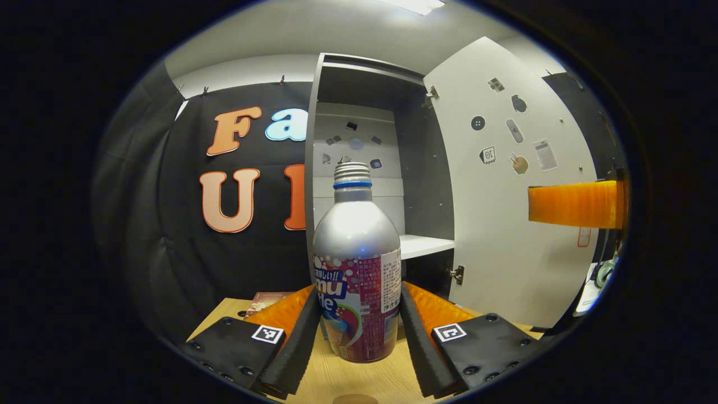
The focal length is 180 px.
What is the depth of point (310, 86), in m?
0.849
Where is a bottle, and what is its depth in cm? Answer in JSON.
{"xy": [357, 251], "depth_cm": 10.1}
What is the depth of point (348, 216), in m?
0.114
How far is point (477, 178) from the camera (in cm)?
34.6
